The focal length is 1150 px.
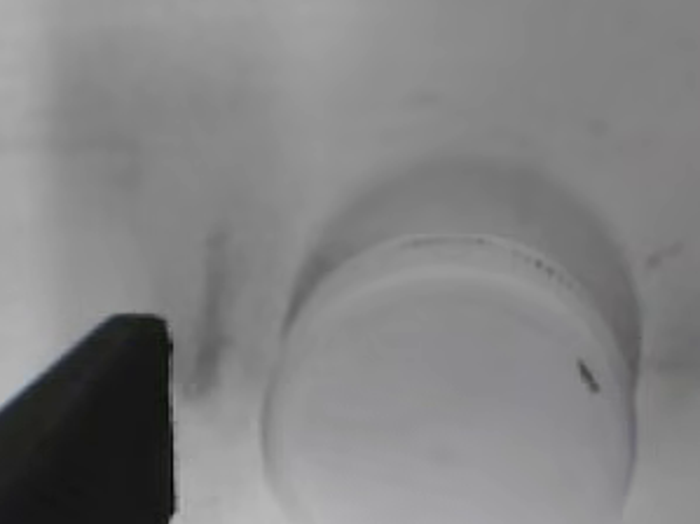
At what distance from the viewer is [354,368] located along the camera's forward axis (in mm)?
116

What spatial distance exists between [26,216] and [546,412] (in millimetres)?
58

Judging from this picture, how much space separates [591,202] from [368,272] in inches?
0.95

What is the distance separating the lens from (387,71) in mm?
116

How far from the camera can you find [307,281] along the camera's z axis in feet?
0.410

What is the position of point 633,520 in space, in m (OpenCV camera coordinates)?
(0.032, 0.029, 0.129)

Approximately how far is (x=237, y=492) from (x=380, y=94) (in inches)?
1.92

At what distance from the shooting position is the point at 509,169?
11.8cm

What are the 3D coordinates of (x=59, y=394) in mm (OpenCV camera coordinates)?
(-24, 11, 102)

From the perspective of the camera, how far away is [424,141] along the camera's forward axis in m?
0.118

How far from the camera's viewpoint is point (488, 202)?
11.9 centimetres

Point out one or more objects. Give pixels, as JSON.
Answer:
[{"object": "cap", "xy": [453, 415]}]

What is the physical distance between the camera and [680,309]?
120 millimetres

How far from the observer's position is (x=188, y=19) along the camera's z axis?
11.7 cm
